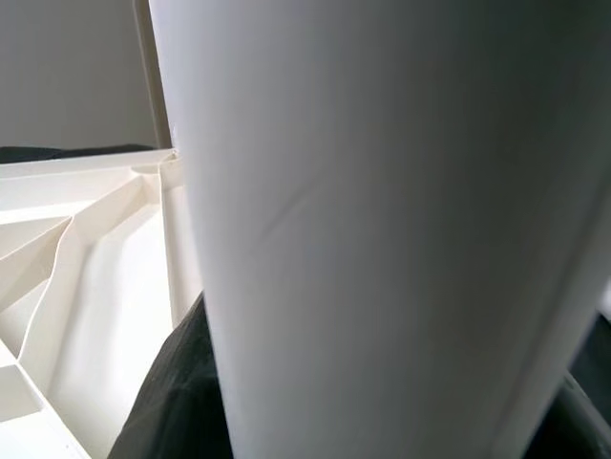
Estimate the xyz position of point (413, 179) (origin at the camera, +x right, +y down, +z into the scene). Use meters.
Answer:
(0.014, -0.005, 0.047)

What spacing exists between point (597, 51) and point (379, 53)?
2.4 cm

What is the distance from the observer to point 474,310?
5.3 centimetres

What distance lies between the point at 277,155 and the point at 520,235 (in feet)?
0.109

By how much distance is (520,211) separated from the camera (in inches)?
1.92

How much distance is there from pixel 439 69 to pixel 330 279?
30mm

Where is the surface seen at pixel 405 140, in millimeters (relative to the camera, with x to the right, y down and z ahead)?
(12, -10, 46)

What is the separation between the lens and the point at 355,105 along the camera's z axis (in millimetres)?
46

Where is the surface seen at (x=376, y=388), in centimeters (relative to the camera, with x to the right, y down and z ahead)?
(1.1, 2.5, 5.7)

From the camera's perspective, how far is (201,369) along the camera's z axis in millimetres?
64

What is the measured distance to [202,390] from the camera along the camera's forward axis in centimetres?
6.2

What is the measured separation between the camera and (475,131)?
45mm

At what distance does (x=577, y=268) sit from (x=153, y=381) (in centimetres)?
6.7

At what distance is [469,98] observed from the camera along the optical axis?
0.145ft

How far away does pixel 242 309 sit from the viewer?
2.42 inches

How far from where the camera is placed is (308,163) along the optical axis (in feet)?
0.160

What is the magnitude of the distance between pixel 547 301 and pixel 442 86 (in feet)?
0.118

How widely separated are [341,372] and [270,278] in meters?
0.017
